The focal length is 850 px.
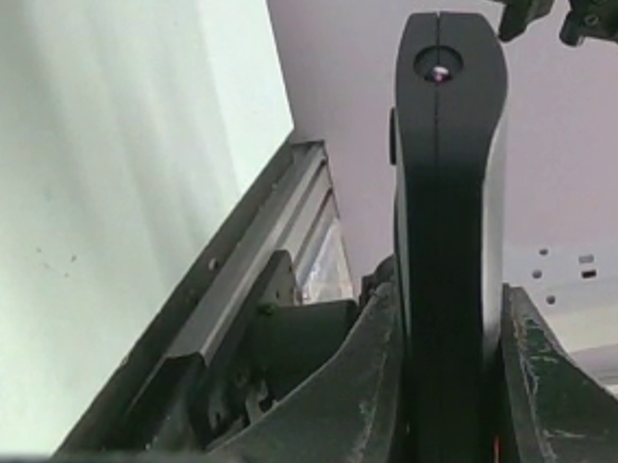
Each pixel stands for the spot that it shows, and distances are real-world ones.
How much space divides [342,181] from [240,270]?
30.1 centimetres

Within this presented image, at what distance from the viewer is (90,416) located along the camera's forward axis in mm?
373

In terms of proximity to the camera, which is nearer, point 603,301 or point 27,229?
point 27,229

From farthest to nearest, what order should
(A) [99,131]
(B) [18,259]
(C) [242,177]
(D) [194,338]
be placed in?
(C) [242,177] > (D) [194,338] > (A) [99,131] > (B) [18,259]

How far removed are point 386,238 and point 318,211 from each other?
0.382 feet

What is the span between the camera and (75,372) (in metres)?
0.362

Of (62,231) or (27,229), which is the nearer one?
(27,229)

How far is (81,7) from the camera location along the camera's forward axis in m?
0.400

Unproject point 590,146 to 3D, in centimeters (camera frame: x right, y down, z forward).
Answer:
(26.7, -8.0, 77.5)

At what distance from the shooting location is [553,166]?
31.17 inches

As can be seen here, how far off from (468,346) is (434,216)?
18 millimetres

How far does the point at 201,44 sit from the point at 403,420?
0.470 metres

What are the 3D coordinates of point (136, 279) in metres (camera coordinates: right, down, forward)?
(-0.079, 0.022, 0.424)

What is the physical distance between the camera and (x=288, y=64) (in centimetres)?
78.8

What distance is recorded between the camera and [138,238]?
431 mm

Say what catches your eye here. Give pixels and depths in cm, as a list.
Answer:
- remote (453,268): 9.8 cm

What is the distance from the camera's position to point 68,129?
0.378 meters

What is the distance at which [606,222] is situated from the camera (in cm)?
80.9
